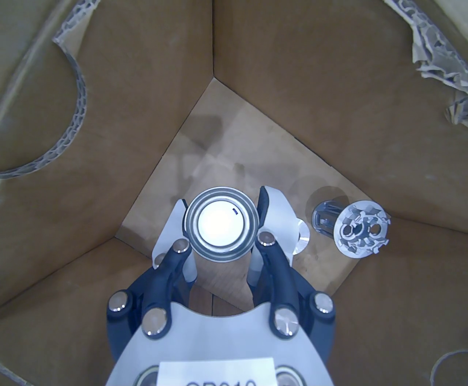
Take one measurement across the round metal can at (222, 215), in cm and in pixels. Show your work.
Physical size: about 4.2 cm
Edges: (210, 259), (231, 188)
Apparent size = sqrt((231 - 210)^2 + (259 - 188)^2) = 74 px
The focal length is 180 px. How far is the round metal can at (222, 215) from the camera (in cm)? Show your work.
Depth = focal length * physical size / apparent size = 180 * 4.2 / 74 = 10.2 cm
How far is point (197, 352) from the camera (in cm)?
5.4
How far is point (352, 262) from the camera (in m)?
0.235
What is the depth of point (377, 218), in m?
0.161
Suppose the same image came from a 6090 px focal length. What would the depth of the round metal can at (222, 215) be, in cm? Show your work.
Depth = focal length * physical size / apparent size = 6090 * 4.2 / 74 = 345.6 cm
